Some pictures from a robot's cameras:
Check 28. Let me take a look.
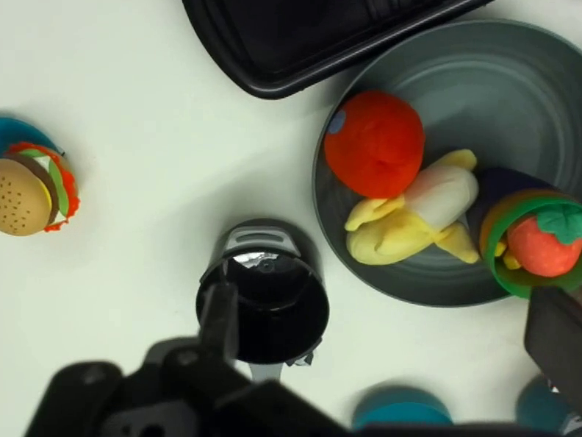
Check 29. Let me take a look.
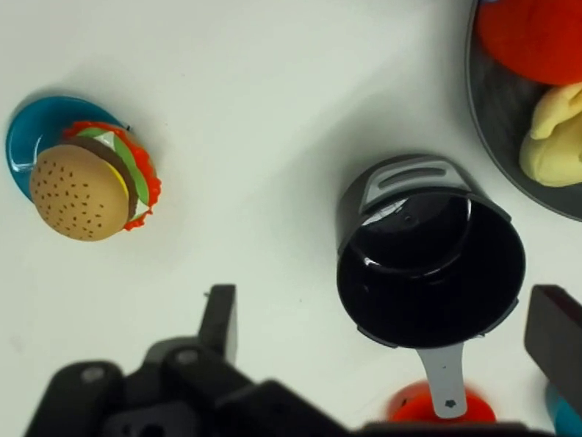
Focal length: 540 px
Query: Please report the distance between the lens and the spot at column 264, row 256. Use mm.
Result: About 423 mm
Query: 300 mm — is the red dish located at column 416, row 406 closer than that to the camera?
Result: No
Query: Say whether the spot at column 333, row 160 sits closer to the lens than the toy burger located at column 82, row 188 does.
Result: No
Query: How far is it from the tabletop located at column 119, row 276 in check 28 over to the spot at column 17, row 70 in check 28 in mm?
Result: About 209 mm
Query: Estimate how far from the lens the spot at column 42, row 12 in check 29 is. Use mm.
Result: About 347 mm
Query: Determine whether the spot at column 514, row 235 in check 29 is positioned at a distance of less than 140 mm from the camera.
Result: No
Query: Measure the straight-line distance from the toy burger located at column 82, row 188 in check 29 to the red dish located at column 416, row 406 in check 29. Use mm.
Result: About 336 mm
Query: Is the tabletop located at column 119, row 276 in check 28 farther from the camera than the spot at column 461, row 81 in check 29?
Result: Yes
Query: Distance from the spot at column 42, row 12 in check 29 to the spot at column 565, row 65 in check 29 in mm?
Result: About 311 mm
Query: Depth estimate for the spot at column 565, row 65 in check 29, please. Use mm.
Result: About 283 mm
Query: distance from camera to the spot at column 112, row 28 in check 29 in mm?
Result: About 350 mm
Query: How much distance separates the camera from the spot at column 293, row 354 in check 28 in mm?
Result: About 466 mm
